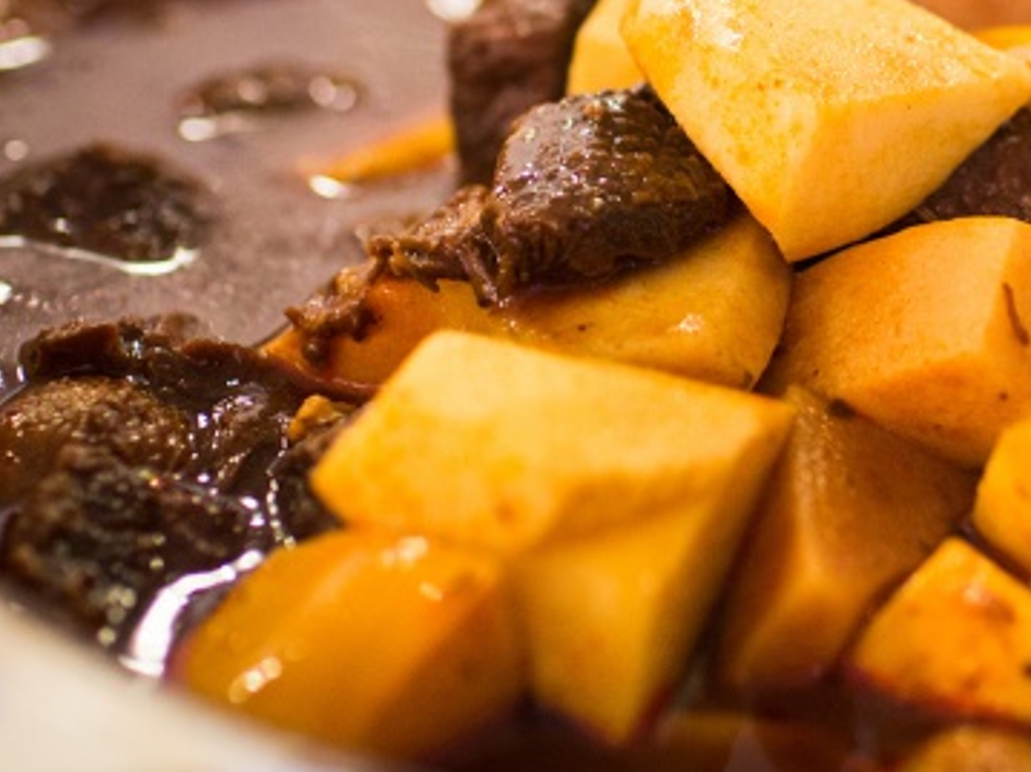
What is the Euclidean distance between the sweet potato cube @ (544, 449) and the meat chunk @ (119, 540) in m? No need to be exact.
0.05 m
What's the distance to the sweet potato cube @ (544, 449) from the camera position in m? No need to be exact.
It's 0.34 m away.
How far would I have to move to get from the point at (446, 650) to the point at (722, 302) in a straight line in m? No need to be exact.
Approximately 0.06 m.
